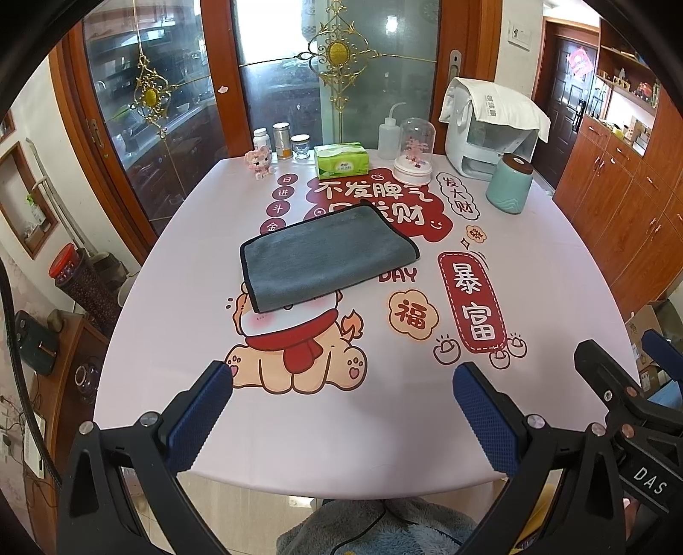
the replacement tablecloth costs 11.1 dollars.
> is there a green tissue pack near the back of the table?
yes, there is
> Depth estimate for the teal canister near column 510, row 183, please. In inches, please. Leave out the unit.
20
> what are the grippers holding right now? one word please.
nothing
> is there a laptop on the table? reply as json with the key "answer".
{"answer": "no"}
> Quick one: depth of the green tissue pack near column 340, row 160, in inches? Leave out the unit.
24
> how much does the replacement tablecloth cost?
it costs 11.1 dollars.
